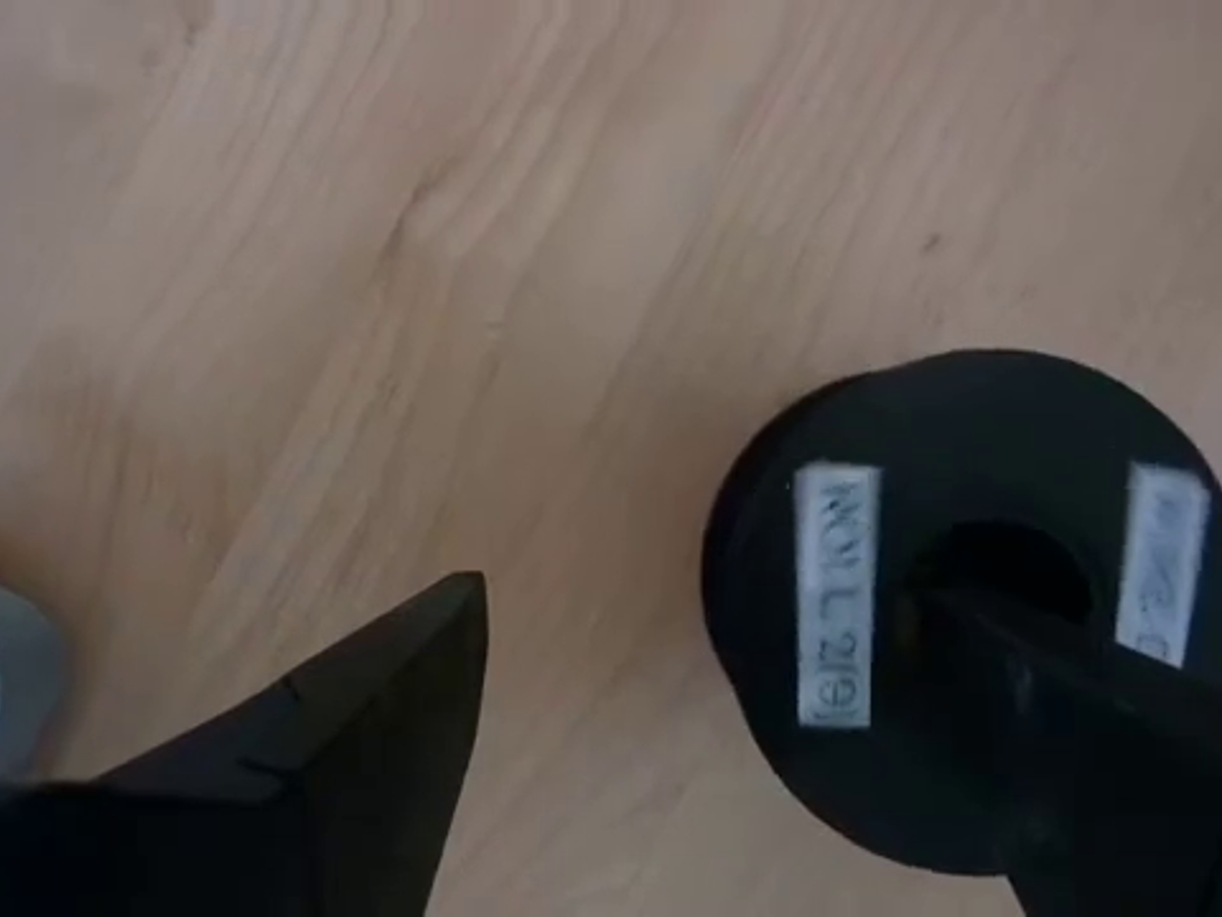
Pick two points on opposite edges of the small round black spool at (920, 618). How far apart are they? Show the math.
True size ≈ 6.6 cm
Edges: (757, 743), (1172, 426)
Size in pixels = √((1172 − 757)² + (743 − 426)²) = 522 px
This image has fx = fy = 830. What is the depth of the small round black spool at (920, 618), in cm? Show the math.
Depth = focal length × true size ÷ size in pixels = 830 × 6.6 ÷ 522 = 10.5 cm
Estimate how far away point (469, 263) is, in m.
0.136
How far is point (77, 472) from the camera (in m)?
0.136
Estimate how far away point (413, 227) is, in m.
0.135
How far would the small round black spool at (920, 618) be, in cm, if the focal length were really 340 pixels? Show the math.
Depth = focal length × true size ÷ size in pixels = 340 × 6.6 ÷ 522 = 4.3 cm
